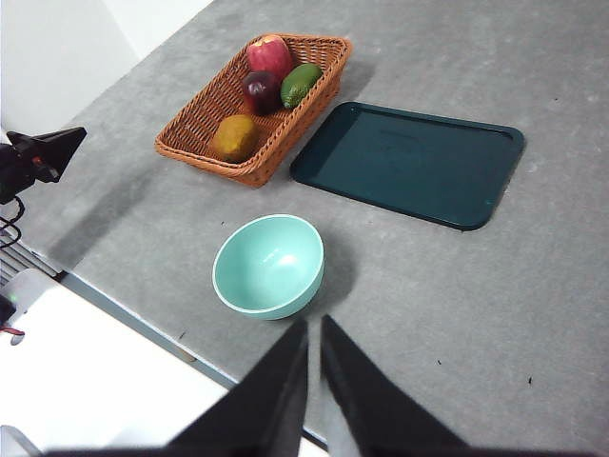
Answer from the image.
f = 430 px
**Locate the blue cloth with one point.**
I can't see the blue cloth here.

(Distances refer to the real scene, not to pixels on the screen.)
**Any idea how far point <167, 251> is from point <378, 354>? Answer in a sentence.**
It's about 0.306 m.

**Q: distance between the basket at <191, 133> and point <470, 100>? Tell me briefly.**
Best guess: 0.404 m.

